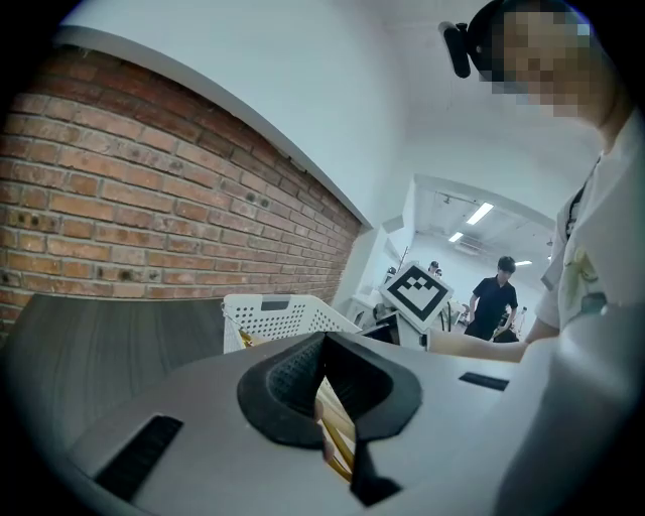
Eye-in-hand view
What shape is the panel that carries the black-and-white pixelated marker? It is square, seen tilted at an angle.
Point (260, 155) is how far from the camera? Report lengths in cm. Tell me briefly. 51.9 cm from the camera.
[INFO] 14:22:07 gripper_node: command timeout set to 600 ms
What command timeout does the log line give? 600 ms
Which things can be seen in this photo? A brick wall, a white basket, black gripper jaws, a black-and-white marker panel, ceiling lights and people are in view.
What's the spatial distance between point (260, 155) and the basket at (278, 316)? Report lengths in cm. Tell me briefly. Around 59.8 cm, point to point.
Camera-to-basket at (278, 316) range? Report lengths in cm. Tell me briefly. Roughly 36.6 cm from the viewpoint.
Tell me if point (455, 205) is nearer to the camera than 190 cm. True or false? False
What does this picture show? A fisheye view from a gripper shows its black jaws in front of a table with a white basket, beside a brick wall, with a person close by on the right and another standing in the background.
